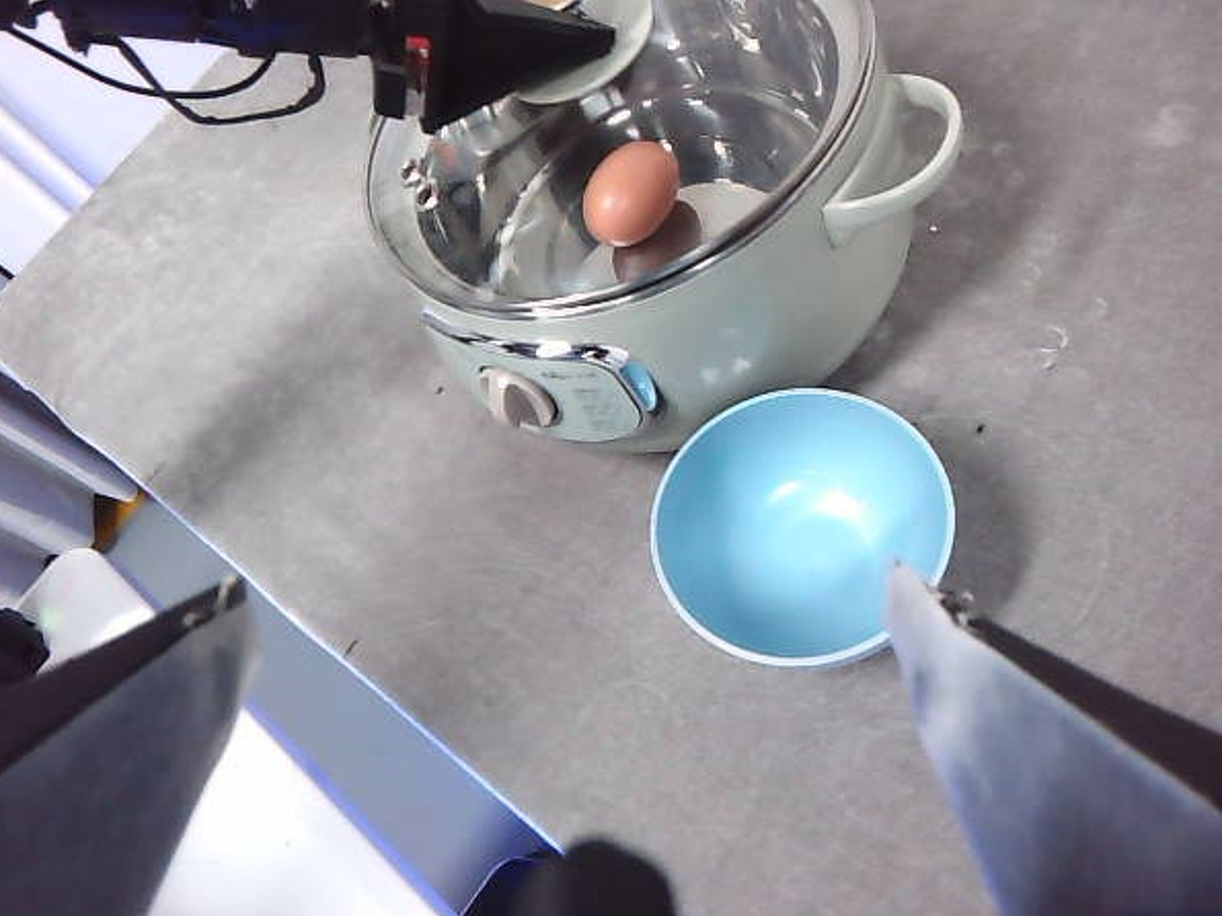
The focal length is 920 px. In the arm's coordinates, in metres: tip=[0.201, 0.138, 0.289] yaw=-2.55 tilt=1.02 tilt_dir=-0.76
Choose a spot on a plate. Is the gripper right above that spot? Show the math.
Plate: at (806, 528)
Where the gripper would land: (818, 900)
Error right in the image: about 0.016 m
Error up in the image: about 0.144 m
Image right, in the arm's axes = (cos(yaw), sin(yaw)) = (cos(-2.55), sin(-2.55)) = (-0.830, -0.558)
Image up, in the arm's axes = (-sin(yaw), cos(yaw)) = (0.558, -0.830)
Move = error right * image right + error up * image up = 0.016 * (-0.830, -0.558) + 0.144 * (0.558, -0.830) = (0.067, -0.128) m
Goal = tip + move = (0.201, 0.138) + (0.067, -0.128) = (0.268, 0.010) m
Distance to move = sqrt(0.067^2 + (-0.128)^2) = 0.144 m
Lined up (within 0.02 m)? 0.144 >= 0.02, so no
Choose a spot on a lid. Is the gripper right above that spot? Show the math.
Lid: at (730, 77)
Where the gripper would land: (818, 900)
Error right in the image: about 0.017 m, after correcting for the viewing angle (in raw pixels, the point is left of the landing spot)
Error up in the image: about 0.356 m
Image right, in the arm's axes = (cos(yaw), sin(yaw)) = (cos(-2.55), sin(-2.55)) = (-0.830, -0.558)
Image up, in the arm's axes = (-sin(yaw), cos(yaw)) = (0.558, -0.830)
Move = error right * image right + error up * image up = 0.017 * (-0.830, -0.558) + 0.356 * (0.558, -0.830) = (0.185, -0.305) m
Goal = tip + move = (0.201, 0.138) + (0.185, -0.305) = (0.386, -0.167) m
Distance to move = sqrt(0.185^2 + (-0.305)^2) = 0.357 m
Lined up (within 0.02 m)? 0.357 >= 0.02, so no
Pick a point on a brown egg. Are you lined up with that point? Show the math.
Brown egg: at (631, 194)
Where the gripper would land: (818, 900)
Error right in the image: about -0.037 m
Error up in the image: about 0.297 m
Image right, in the arm's axes = (cos(yaw), sin(yaw)) = (cos(-2.55), sin(-2.55)) = (-0.830, -0.558)
Image up, in the arm's axes = (-sin(yaw), cos(yaw)) = (0.558, -0.830)
Move = error right * image right + error up * image up = -0.037 * (-0.830, -0.558) + 0.297 * (0.558, -0.830) = (0.196, -0.226) m
Goal = tip + move = (0.201, 0.138) + (0.196, -0.226) = (0.397, -0.088) m
Distance to move = sqrt(0.196^2 + (-0.226)^2) = 0.299 m
Lined up (within 0.02 m)? 0.299 >= 0.02, so no
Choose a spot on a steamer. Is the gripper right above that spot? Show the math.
Steamer: at (730, 284)
Where the gripper would land: (818, 900)
Error right in the image: about 0.009 m, after correcting for the viewing angle (in raw pixels, the point is left of the landing spot)
Error up in the image: about 0.195 m
Image right, in the arm's axes = (cos(yaw), sin(yaw)) = (cos(-2.55), sin(-2.55)) = (-0.830, -0.558)
Image up, in the arm's axes = (-sin(yaw), cos(yaw)) = (0.558, -0.830)
Move = error right * image right + error up * image up = 0.009 * (-0.830, -0.558) + 0.195 * (0.558, -0.830) = (0.101, -0.167) m
Goal = tip + move = (0.201, 0.138) + (0.101, -0.167) = (0.302, -0.029) m
Distance to move = sqrt(0.101^2 + (-0.167)^2) = 0.195 m
Lined up (within 0.02 m)? 0.195 >= 0.02, so no
